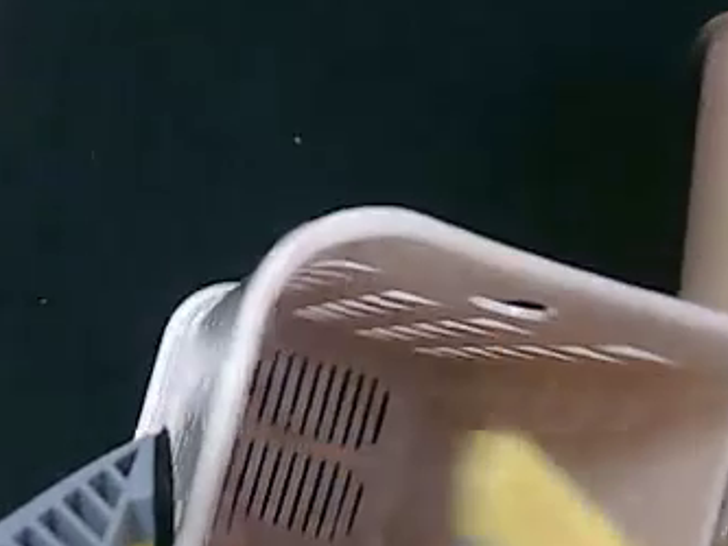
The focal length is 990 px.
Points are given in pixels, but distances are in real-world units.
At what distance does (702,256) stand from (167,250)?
0.146 metres

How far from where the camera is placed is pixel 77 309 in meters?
0.276

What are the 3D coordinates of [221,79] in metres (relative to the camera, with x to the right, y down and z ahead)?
(-0.042, -0.057, 0.294)

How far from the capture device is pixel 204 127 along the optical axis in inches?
11.47

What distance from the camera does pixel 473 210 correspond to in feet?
1.004

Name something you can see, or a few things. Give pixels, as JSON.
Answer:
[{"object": "basket", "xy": [571, 348]}]

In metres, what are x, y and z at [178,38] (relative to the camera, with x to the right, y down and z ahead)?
(-0.055, -0.069, 0.292)

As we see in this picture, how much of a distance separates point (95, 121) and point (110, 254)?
0.039 m

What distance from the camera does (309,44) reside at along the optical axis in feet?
0.990

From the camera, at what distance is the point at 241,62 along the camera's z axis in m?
0.296

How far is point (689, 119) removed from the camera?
12.86 inches

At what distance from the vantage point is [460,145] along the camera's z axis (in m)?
0.308

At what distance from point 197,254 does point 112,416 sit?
5.3 centimetres

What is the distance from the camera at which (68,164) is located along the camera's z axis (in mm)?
280
